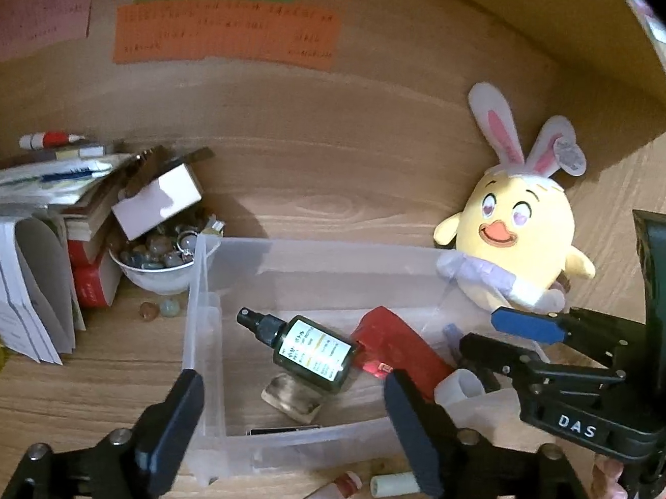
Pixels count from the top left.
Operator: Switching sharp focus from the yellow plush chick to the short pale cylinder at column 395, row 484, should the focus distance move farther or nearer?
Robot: nearer
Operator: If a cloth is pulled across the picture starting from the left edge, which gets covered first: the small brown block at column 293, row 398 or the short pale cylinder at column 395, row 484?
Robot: the small brown block
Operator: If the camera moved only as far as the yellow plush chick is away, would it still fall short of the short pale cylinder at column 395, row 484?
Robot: no
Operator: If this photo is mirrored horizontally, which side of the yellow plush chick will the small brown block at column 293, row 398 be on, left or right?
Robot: right
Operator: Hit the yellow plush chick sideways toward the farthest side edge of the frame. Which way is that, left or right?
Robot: left
